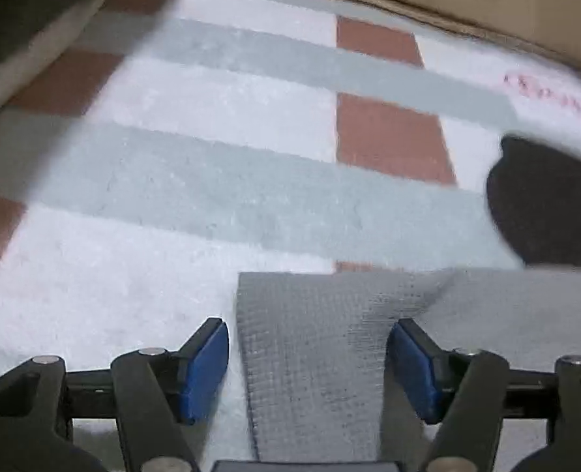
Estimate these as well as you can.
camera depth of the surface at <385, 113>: 29.0 centimetres
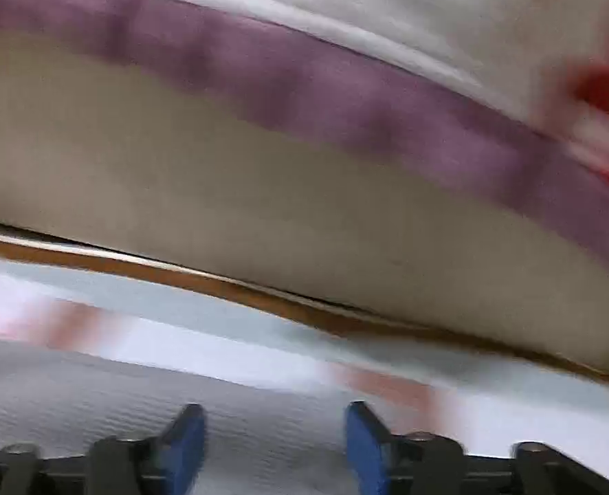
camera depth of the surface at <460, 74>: 19.0 centimetres
